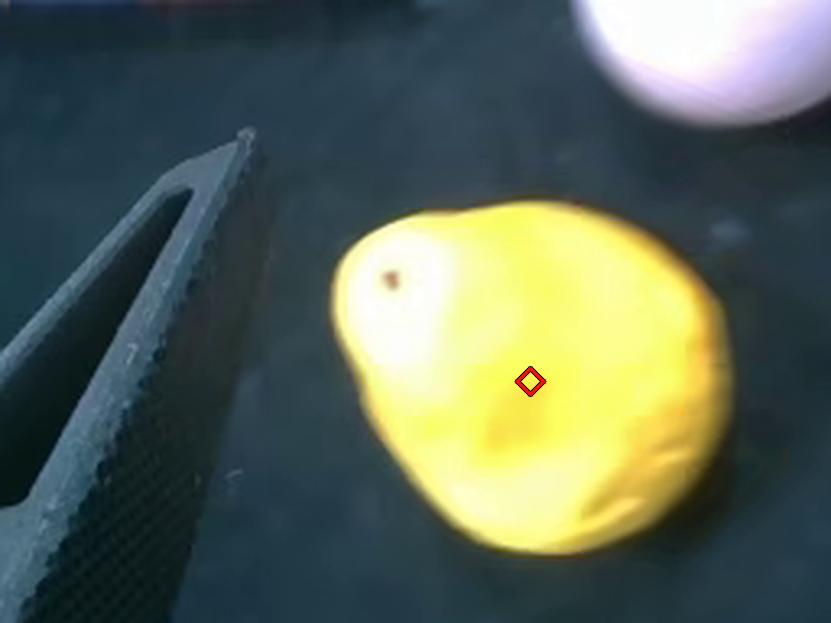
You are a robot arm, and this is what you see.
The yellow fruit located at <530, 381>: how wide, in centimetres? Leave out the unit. 6.9
